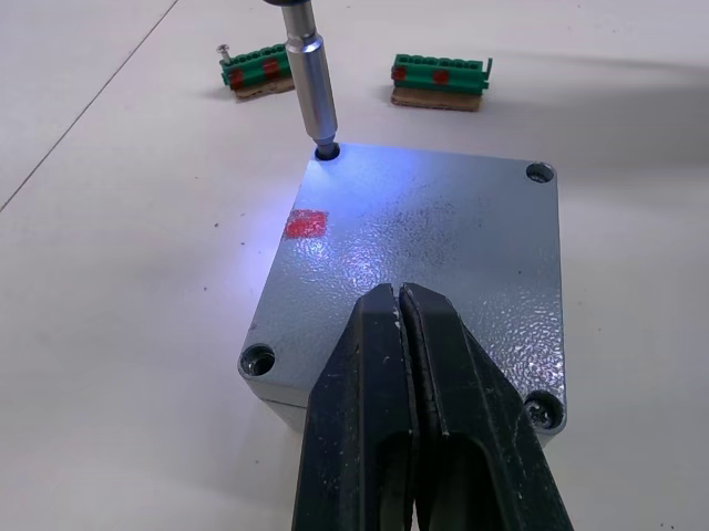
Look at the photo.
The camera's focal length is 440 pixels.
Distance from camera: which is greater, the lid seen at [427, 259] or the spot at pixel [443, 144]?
spot at pixel [443, 144]
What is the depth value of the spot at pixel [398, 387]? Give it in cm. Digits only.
6.2
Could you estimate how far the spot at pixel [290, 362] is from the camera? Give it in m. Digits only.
0.094
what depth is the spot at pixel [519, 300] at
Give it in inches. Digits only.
4.0
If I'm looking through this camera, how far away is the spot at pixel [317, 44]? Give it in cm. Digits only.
9.8
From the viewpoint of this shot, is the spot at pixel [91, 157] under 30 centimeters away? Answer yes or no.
yes
